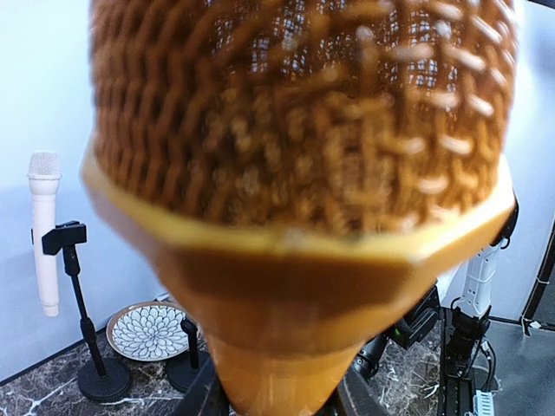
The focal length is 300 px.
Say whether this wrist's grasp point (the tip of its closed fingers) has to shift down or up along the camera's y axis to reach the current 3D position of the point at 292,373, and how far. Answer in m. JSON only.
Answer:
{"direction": "up", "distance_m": 0.022}

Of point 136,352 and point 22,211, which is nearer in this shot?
point 22,211

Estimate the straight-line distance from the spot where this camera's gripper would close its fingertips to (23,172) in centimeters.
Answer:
54.4

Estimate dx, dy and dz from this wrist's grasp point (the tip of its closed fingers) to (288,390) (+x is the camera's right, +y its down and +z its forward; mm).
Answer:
(1, -16, -38)

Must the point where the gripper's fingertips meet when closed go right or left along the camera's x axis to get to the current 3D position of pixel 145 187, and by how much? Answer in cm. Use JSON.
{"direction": "left", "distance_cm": 2.2}

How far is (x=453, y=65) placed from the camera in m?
0.036

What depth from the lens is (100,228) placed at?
0.570 meters

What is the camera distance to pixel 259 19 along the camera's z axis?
0.035 m

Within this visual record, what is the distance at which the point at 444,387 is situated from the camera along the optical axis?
1.518 feet

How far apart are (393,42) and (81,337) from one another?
29.58 inches

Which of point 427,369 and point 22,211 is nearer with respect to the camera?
point 22,211

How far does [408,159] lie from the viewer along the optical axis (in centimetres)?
4.0

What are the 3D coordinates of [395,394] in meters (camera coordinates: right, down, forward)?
(0.032, 0.047, 0.061)

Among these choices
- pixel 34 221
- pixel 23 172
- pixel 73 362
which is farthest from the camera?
pixel 73 362

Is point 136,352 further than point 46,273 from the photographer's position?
Yes

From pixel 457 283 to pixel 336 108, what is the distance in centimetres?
90.5

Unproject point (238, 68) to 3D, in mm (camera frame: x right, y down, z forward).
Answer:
(-4, -19, 37)

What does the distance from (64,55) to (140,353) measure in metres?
0.602

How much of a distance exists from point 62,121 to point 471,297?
85.4cm

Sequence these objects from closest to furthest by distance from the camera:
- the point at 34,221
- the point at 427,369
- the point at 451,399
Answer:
the point at 34,221
the point at 451,399
the point at 427,369

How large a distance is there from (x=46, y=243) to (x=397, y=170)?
41.2 cm

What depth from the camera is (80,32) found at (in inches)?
16.38

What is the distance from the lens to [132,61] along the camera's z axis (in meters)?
0.038

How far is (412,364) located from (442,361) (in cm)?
8.2

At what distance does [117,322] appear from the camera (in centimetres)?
57.3

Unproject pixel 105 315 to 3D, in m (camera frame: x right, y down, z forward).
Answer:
(-0.395, 0.255, 0.607)

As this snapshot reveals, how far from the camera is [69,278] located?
513 mm
